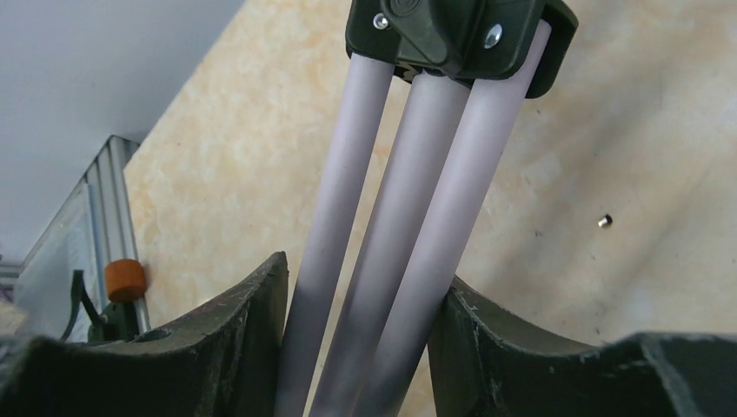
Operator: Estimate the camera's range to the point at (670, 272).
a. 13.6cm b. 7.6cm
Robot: a
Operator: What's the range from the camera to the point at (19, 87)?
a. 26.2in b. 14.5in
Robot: b
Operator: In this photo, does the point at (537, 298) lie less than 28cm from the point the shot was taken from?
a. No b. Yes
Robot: b
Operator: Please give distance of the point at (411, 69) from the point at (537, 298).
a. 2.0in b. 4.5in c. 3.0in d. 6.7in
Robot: b
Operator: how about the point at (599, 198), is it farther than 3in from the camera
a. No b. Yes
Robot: b
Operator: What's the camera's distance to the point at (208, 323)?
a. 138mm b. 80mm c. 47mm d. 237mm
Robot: b
